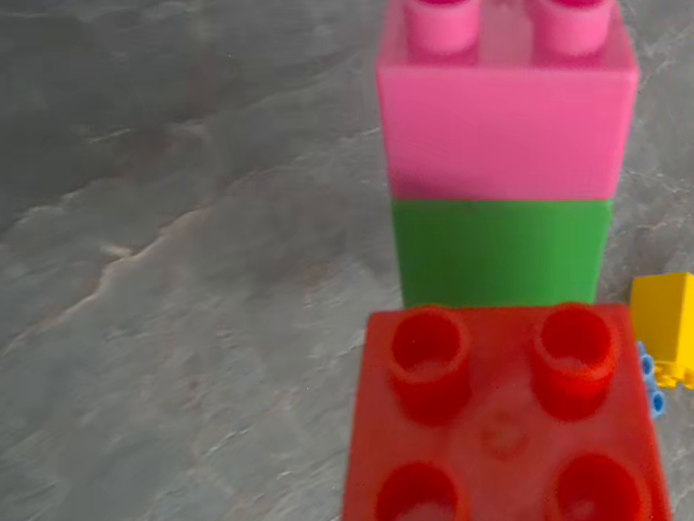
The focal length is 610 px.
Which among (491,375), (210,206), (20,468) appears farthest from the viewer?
(210,206)

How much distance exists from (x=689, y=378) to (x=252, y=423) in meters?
0.182

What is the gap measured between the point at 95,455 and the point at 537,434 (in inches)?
5.94

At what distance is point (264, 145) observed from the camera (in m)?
0.207

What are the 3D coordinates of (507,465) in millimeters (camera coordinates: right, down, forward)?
(16, 19, 60)

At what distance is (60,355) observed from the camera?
0.184 meters

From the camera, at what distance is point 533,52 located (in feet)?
0.227

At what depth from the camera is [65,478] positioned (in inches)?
7.18

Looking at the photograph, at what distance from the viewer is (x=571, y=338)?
0.212ft

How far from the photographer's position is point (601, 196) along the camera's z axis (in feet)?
0.256

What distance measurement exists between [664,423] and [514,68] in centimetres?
26.0

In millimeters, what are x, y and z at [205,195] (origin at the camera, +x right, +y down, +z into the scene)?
(-39, -19, 199)

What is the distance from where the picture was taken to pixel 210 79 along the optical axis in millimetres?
202

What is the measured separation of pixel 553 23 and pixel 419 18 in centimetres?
1.6

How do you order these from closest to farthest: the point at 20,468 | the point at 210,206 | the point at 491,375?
the point at 491,375 < the point at 20,468 < the point at 210,206

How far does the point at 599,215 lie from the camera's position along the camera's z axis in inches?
3.16

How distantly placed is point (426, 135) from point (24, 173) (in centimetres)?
14.0

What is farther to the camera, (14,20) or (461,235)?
(14,20)

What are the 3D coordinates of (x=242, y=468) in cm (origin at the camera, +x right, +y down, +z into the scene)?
(-2.8, 5.7, 19.8)

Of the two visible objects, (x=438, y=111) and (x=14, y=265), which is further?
(x=14, y=265)

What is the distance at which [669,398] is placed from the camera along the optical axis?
274 mm

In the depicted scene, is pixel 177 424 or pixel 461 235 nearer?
pixel 461 235

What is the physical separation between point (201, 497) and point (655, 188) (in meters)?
0.231
